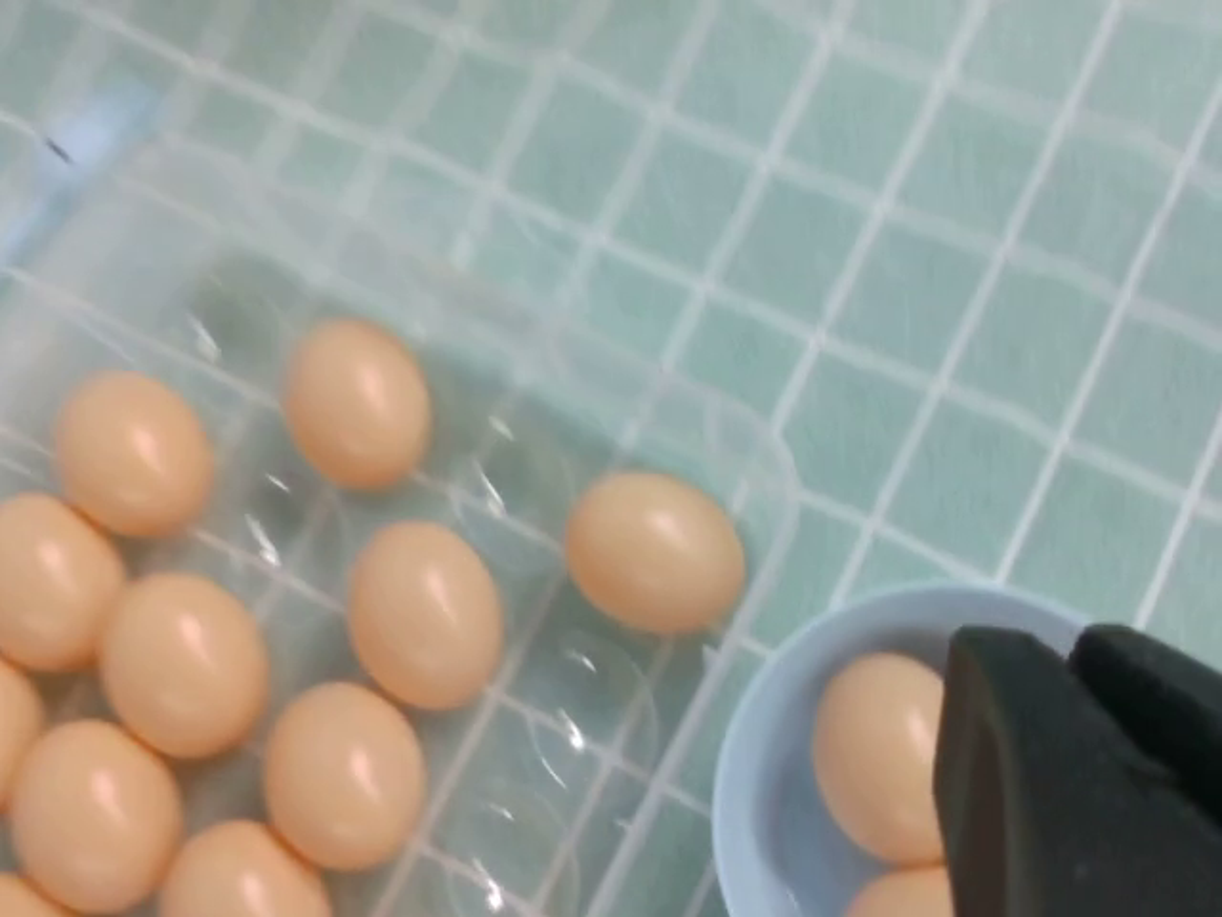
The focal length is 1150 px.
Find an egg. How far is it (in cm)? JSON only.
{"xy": [426, 625], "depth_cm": 31.5}
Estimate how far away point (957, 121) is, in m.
0.369
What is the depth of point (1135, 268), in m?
0.351
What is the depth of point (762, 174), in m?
0.371
